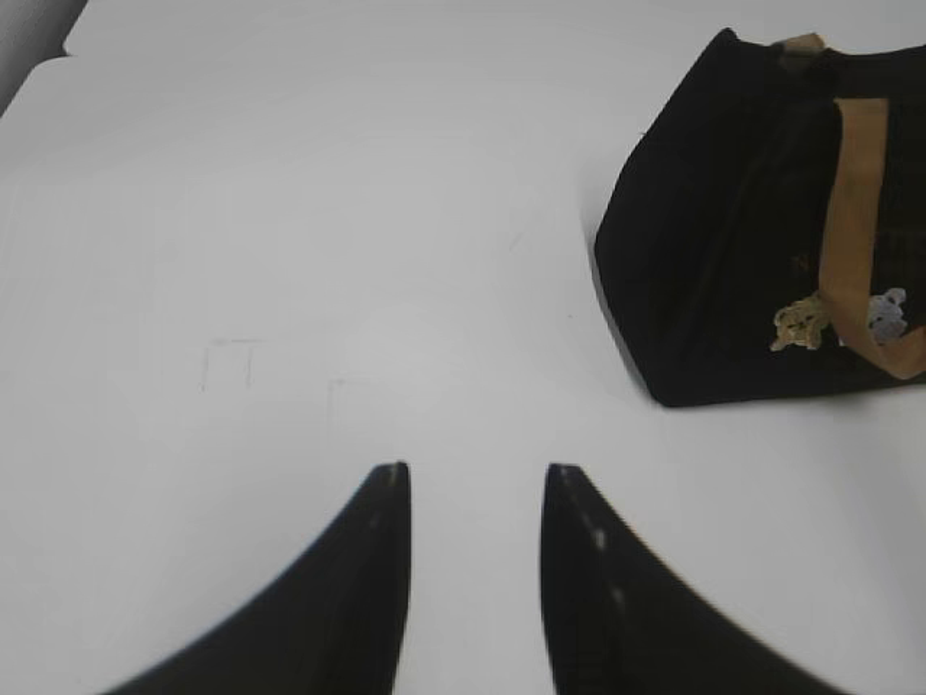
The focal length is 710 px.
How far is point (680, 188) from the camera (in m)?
0.42
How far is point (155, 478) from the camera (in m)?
0.41
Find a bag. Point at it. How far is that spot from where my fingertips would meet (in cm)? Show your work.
Where the fingertips would meet: at (480, 519), depth ≈ 12.0 cm
Bag: at (760, 242), depth ≈ 38.6 cm
Ahead = object depth - fingertip depth = 38.6 - 12.0 = 26.6 cm
Right of the fingertips ≈ 15.6 cm
Down from the fingertips ≈ -7.8 cm
Total distance = √(ahead² + right² + down²) = √(26.6² + 15.6² + (-7.8)²) = 31.8 cm
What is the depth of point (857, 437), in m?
0.44
